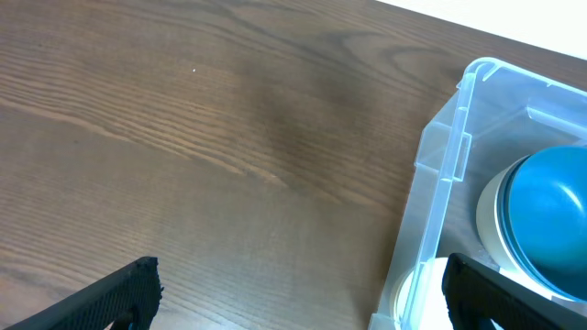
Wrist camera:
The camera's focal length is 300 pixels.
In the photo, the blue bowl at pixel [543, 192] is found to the right of the gripper.
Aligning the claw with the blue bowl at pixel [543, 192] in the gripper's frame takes 12.7 in to the right and 5.0 in down.
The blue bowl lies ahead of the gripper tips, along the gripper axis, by 10.2 in.
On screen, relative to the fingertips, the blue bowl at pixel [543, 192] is higher.
